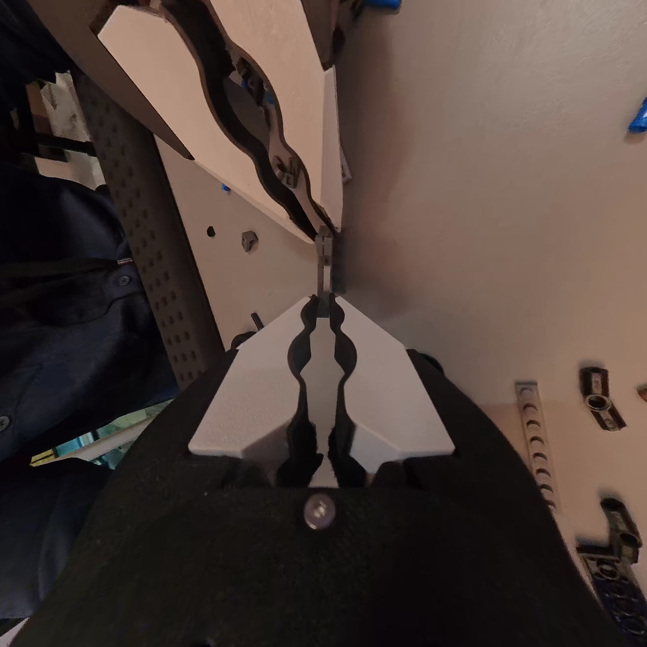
Q: how far away is the spot at <253, 362> from the spot at <640, 309>
In millimeters, please.
A: 137
Q: I want to know how far the spot at <206, 415> is from the spot at <546, 223>. In millimeters, please.
A: 139
Q: camera to the spot at <546, 223> longer than camera to the spot at <255, 307>? (Y/N)
A: N
Q: The spot at <326, 135> and the spot at <255, 307>: distance, in millimeters?
A: 155
Q: As seen in the photo, which lies farther from the camera: the spot at <206, 415> or the spot at <640, 309>?
A: spot at <640, 309>
Q: Depth of the spot at <253, 362> from the viewer, in millimeters?
A: 89
